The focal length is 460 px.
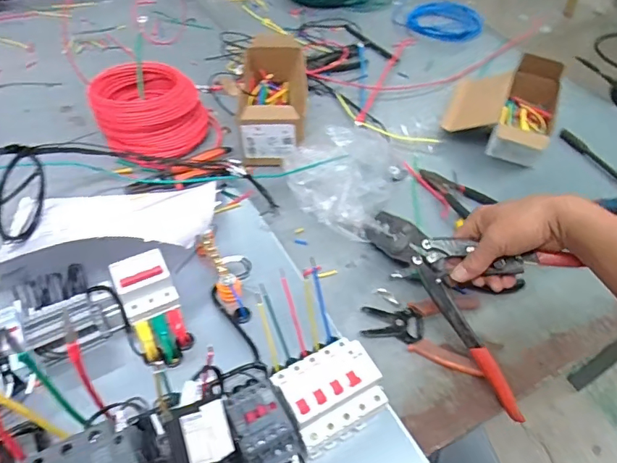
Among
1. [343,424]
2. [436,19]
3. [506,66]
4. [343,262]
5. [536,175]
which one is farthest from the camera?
[436,19]

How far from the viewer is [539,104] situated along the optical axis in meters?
0.819

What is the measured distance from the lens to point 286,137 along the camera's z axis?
710mm

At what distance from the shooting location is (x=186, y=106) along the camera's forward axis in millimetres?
770

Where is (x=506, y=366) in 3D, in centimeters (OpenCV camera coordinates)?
(23.3, 15.9, 54.2)

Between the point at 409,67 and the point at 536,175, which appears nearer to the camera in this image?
the point at 536,175

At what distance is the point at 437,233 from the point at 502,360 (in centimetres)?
20.6

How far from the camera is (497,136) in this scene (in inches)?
29.58

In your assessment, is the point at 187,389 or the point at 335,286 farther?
the point at 335,286

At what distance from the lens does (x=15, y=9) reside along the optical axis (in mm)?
1091

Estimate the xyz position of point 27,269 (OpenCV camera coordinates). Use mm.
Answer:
(-343, 47, 577)

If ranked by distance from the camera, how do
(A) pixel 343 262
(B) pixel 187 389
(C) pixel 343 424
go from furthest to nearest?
(A) pixel 343 262, (C) pixel 343 424, (B) pixel 187 389

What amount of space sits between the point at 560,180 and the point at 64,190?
79.6cm

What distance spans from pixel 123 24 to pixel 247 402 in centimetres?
93.2

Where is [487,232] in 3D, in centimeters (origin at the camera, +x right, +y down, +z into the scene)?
(19.4, 0.2, 49.8)

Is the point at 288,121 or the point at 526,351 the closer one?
the point at 526,351

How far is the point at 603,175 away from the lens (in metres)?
0.747

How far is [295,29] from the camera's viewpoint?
1.046 meters

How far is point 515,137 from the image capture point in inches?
29.23

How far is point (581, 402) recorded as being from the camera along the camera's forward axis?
1132 millimetres

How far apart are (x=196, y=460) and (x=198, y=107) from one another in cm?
60.3

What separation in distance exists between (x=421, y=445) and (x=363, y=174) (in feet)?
1.236

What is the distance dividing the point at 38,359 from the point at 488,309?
1.687 feet
